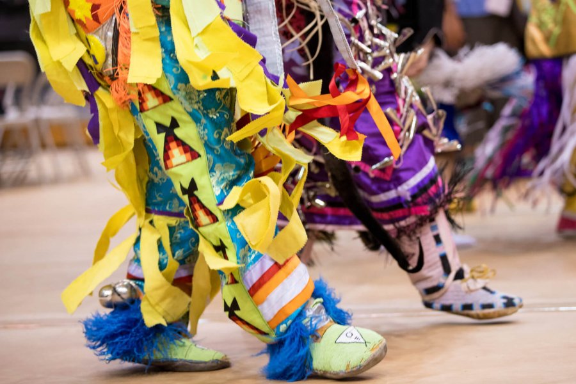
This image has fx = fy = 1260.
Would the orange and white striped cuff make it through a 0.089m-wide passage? no
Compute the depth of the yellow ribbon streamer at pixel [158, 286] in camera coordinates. approx. 3.11m
